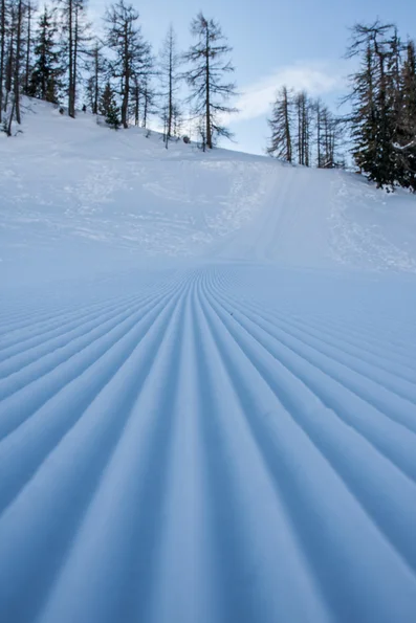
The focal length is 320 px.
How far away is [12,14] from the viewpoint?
1838 centimetres

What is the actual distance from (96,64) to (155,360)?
3133 centimetres

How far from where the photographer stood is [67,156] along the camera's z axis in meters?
14.8

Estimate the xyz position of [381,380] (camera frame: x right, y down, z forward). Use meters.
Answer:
(0.90, 0.36, 1.68)

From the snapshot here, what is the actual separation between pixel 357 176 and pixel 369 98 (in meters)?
3.56

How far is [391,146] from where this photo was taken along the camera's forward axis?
1542cm

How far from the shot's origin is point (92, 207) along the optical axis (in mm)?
12093

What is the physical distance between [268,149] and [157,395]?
2983cm

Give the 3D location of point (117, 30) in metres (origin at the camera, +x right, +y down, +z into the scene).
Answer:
(-5.71, -17.75, 20.58)

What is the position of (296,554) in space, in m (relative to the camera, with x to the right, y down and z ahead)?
(0.18, 0.50, 0.67)

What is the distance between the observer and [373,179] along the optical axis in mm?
16165

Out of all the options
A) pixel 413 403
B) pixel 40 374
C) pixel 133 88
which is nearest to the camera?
pixel 413 403

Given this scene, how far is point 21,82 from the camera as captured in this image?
22.0 m

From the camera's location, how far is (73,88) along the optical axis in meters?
19.2

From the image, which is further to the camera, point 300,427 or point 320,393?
point 320,393

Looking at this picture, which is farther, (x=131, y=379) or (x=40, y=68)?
(x=40, y=68)

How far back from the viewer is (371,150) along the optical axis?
1554 centimetres

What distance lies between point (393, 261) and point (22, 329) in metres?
10.6

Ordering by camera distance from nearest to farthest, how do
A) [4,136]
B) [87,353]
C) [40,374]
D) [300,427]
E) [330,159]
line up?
[300,427], [40,374], [87,353], [4,136], [330,159]

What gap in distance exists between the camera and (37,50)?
23656mm

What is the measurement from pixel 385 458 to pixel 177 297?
375cm

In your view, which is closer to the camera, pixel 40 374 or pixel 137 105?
pixel 40 374

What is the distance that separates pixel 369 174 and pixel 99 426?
19062 mm
